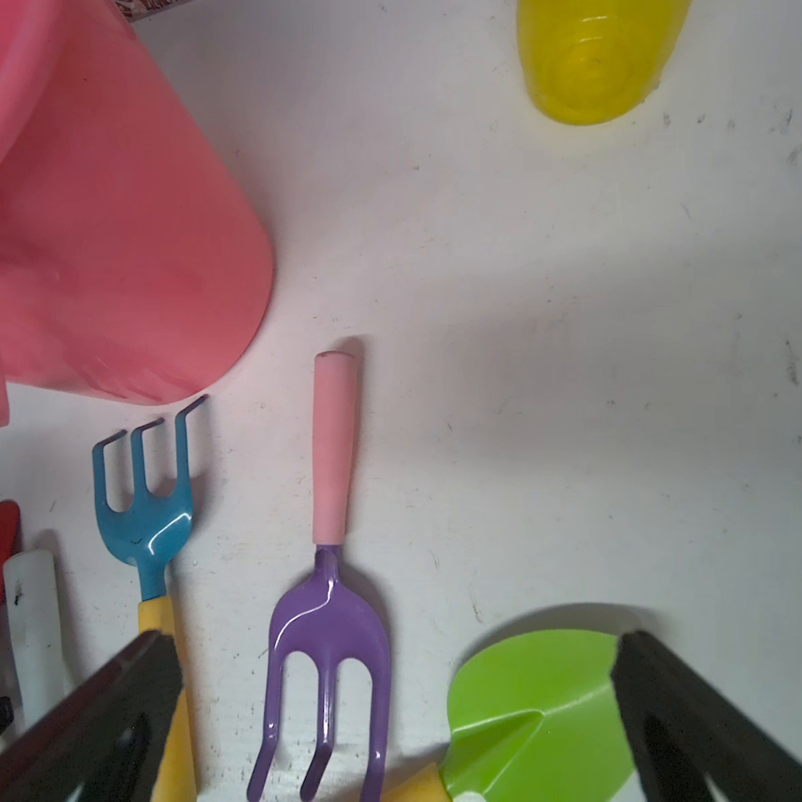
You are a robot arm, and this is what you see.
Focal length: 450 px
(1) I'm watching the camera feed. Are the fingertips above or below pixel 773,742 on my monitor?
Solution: The fingertips appear above pixel 773,742 in the picture.
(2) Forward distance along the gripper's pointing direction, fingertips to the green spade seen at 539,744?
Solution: About 5.8 cm along the axis.
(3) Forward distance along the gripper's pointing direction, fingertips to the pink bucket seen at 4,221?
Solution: About 8.9 cm along the axis.
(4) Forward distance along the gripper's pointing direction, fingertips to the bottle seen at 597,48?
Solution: About 22.4 cm along the axis.
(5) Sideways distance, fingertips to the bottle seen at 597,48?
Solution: About 10.2 cm right.
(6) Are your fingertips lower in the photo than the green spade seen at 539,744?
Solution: No.
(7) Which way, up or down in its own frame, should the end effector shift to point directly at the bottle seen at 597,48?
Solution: It's up.
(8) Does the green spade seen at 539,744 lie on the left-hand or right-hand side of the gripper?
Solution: Confirmed: right.
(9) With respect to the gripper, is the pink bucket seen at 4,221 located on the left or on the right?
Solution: The pink bucket seen at 4,221? left.
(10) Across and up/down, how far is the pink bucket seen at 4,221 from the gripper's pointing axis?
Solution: Move 12.7 cm left and 7.0 cm up.
